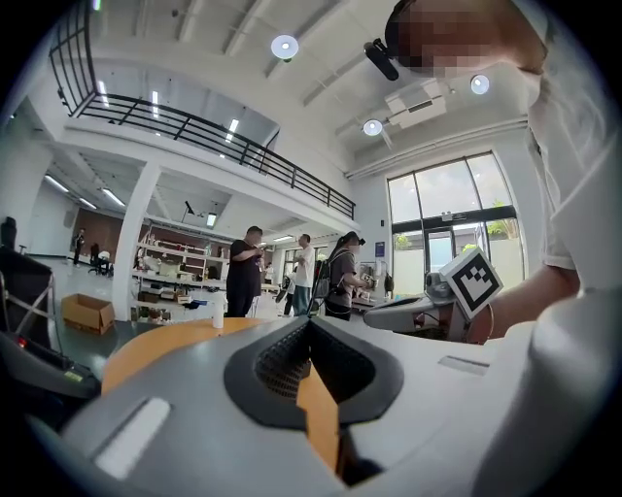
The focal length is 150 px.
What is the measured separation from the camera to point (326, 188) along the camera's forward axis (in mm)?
4281

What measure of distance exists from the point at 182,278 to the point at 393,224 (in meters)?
5.24

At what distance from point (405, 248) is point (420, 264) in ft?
2.02

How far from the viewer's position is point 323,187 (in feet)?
13.83

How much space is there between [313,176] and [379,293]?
3744 millimetres

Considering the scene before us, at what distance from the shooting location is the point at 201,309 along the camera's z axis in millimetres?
1916

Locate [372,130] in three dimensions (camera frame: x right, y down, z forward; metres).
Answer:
(1.700, -3.238, 3.264)

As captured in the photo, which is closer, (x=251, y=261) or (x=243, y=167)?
(x=251, y=261)

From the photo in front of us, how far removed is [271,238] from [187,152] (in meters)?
4.05

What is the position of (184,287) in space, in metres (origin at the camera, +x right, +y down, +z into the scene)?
(-4.427, 1.428, 4.077)

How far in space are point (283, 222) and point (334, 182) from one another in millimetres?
2186

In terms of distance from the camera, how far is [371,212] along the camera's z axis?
4.58 m

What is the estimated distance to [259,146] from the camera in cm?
273.9

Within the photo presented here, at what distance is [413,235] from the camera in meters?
3.75

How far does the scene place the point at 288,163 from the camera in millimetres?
3228

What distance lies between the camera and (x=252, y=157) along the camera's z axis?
2.63 m

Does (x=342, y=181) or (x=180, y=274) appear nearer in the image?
(x=180, y=274)

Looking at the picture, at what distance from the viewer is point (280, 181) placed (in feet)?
10.55

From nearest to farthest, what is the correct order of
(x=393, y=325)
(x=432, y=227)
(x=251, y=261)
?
(x=393, y=325), (x=251, y=261), (x=432, y=227)

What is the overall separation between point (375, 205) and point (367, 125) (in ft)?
7.96

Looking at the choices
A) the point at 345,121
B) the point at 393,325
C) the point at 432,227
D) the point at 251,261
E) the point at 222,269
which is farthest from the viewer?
the point at 222,269

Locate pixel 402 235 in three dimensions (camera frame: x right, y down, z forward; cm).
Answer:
(273.9, -34.8, 397.9)

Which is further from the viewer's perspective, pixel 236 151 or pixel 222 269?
pixel 222 269
